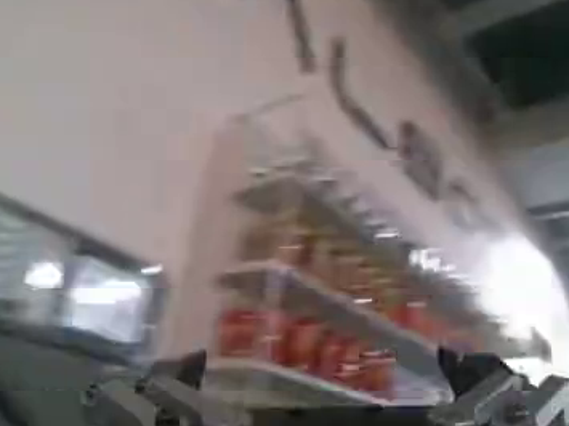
Operator: Distance of the surface at column 305, row 391 from the lens?
1. 16 feet
2. 6 feet
3. 27 feet
4. 10 feet
Robot: 2
Operator: What's the distance to the surface at column 249, row 242 from the camera position?
1. 2 feet
2. 5 feet
3. 6 feet
4. 3 feet
Robot: 3
Operator: Which sits further from the lens, the surface at column 523, row 144 or the surface at column 165, row 16?
1. the surface at column 165, row 16
2. the surface at column 523, row 144
Robot: 2
Operator: Depth estimate for the surface at column 542, row 141, please.
1. 8 feet
2. 15 feet
Robot: 2
Operator: Can you tell me whether the surface at column 351, row 42 or the surface at column 173, row 0 is closer to the camera?
1. the surface at column 351, row 42
2. the surface at column 173, row 0
Robot: 2
Operator: How distant is the surface at column 173, row 0 from the surface at column 523, row 144?
1. 11 feet
2. 7 feet
3. 4 feet
Robot: 1
Operator: Could you tell me how far apart the surface at column 305, row 391 and the surface at column 249, row 242 really are?
1. 2 feet
2. 3 feet
3. 4 feet
4. 6 feet
Robot: 1
